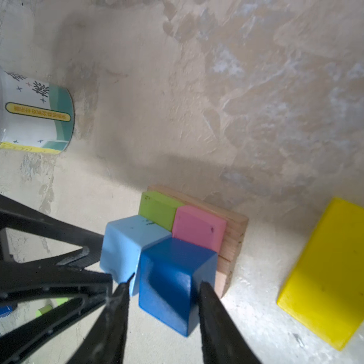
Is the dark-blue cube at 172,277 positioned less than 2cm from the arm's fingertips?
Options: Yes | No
Yes
